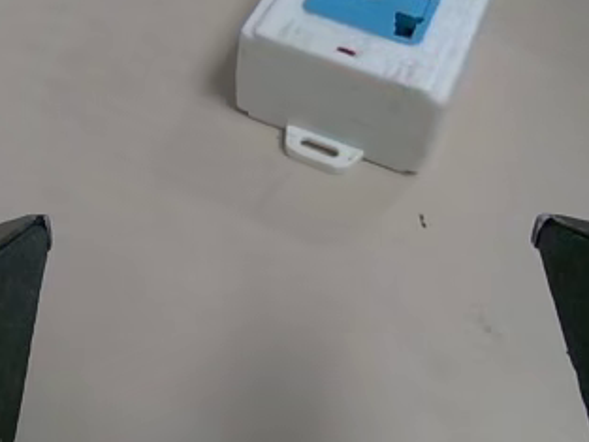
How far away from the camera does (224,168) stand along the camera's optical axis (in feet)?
0.66

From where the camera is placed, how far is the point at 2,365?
0.08 metres

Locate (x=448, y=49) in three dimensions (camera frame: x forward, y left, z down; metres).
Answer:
(0.193, -0.039, -0.044)

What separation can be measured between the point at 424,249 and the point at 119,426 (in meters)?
0.09

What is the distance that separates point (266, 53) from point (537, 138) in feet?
0.27

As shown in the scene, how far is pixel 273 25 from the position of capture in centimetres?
19.4

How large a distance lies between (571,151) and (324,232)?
78 millimetres

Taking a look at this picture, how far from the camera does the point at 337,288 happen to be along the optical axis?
0.606 feet

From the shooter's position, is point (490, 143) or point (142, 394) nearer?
point (142, 394)

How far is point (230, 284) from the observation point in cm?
18.1

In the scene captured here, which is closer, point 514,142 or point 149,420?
point 149,420

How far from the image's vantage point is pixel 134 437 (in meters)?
0.15

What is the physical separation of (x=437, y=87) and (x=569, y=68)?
0.07m

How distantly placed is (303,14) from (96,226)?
78mm

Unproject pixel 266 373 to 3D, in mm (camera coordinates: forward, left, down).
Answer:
(169, 7, 34)

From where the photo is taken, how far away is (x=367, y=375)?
0.566 feet

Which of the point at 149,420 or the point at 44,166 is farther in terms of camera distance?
the point at 44,166

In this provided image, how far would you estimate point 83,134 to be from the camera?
0.658ft

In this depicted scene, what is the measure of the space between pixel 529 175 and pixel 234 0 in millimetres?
105

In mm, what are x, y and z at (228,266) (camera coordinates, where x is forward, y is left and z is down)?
(185, 17, 11)

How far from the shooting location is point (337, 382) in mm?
171
